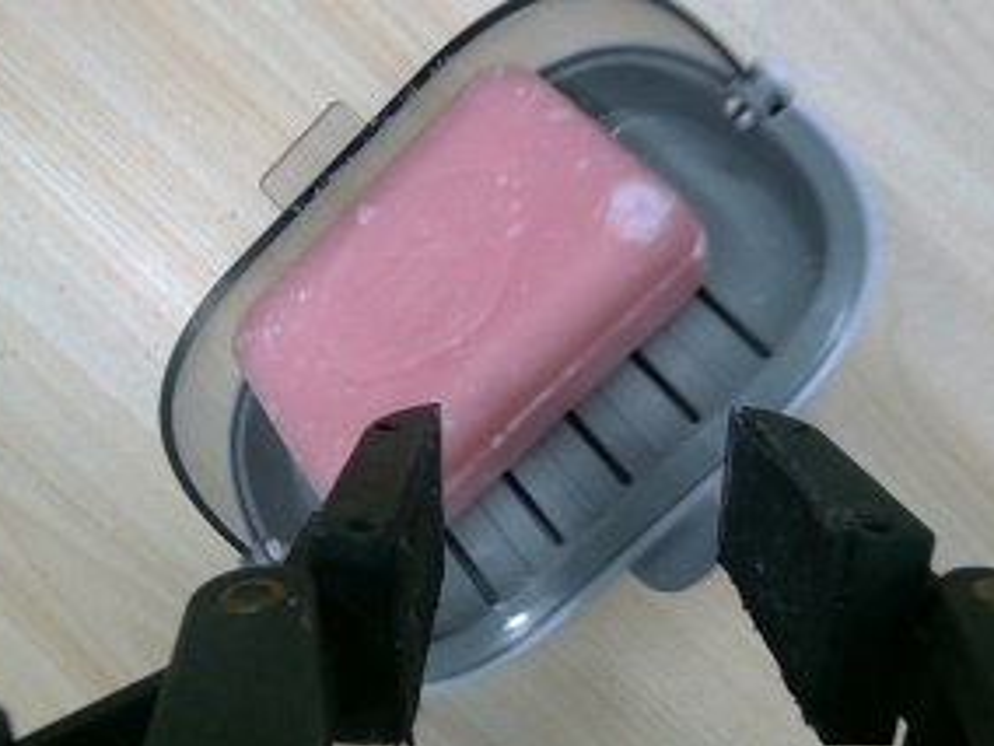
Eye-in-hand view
Any idea how wide the pink rectangular soap bar is? Measure in cm. Return JSON. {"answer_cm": 6.3}
How long is the pink rectangular soap bar? Measure in cm. Return JSON. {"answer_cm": 9.4}
How far does the grey soap dish at (600, 464) sit from the pink rectangular soap bar at (509, 260)? Measure in cm. Return JSON. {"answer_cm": 5.0}
Checking: how far is the pink rectangular soap bar from my camera right now? Measure in cm. Return JSON. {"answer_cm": 15.5}
